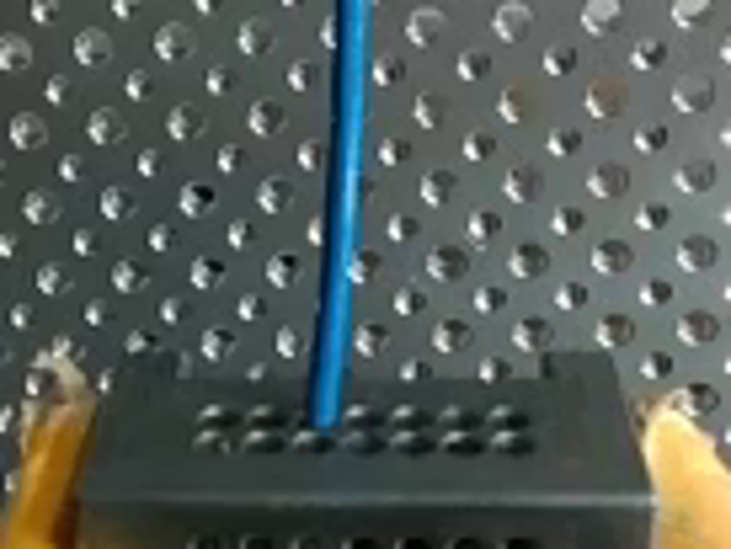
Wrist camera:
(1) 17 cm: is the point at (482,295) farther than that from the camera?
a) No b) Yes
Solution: b) Yes
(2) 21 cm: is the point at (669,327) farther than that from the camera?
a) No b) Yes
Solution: b) Yes
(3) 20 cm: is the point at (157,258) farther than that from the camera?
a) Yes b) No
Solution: a) Yes
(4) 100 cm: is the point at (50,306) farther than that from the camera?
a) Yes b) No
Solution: b) No
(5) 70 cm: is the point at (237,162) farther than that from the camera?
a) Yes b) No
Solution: b) No
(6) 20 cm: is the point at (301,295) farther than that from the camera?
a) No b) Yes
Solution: b) Yes
